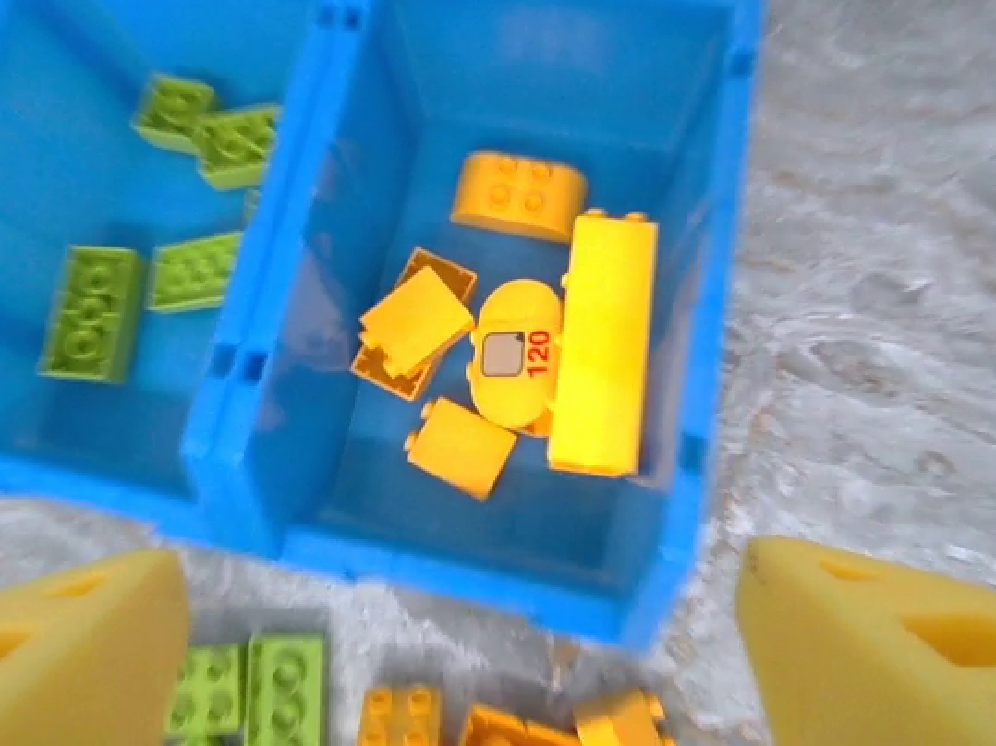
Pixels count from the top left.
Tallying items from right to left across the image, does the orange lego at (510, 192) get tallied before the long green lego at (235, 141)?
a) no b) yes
b
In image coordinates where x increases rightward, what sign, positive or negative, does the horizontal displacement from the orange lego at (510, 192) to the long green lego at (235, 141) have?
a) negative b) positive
a
